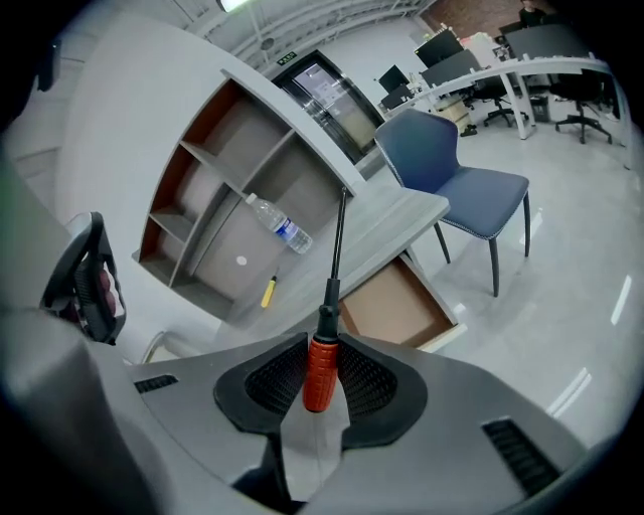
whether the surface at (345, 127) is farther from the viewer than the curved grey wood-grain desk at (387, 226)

yes

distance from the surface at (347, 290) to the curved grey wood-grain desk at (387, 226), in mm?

around 133mm

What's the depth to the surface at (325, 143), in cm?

around 47.0cm

